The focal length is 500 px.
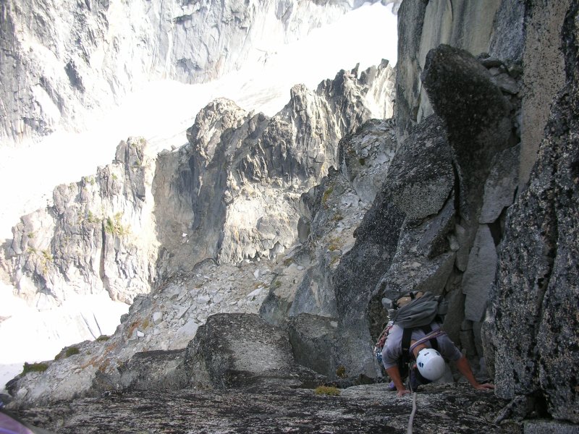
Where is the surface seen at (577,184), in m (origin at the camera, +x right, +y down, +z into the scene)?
(2.53, -0.29, 4.40)

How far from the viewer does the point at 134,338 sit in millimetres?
22484

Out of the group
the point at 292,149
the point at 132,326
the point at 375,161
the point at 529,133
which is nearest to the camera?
the point at 529,133

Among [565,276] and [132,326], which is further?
[132,326]

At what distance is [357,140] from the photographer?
21078 mm

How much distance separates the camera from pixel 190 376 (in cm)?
1248

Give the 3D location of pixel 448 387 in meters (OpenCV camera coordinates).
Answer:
(2.09, 2.24, 6.60)

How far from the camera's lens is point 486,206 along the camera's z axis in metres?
8.00

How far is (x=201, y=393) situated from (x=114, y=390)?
1.54 meters

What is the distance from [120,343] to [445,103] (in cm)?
1939

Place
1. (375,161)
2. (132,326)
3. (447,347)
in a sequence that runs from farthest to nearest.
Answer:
(132,326) > (375,161) > (447,347)

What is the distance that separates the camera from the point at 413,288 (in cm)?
818

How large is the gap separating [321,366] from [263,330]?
193 centimetres

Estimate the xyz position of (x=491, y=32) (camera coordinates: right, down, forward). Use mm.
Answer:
(4391, -4013, 10922)

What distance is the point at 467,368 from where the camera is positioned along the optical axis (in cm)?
635

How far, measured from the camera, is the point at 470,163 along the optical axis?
8.12 m

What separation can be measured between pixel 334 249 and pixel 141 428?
13.5 metres

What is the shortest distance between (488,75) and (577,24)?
130 inches

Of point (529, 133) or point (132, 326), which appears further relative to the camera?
point (132, 326)

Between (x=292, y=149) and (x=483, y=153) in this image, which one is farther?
(x=292, y=149)

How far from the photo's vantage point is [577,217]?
14.2 ft

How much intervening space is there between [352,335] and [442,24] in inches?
337

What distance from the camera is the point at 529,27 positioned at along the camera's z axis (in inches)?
276
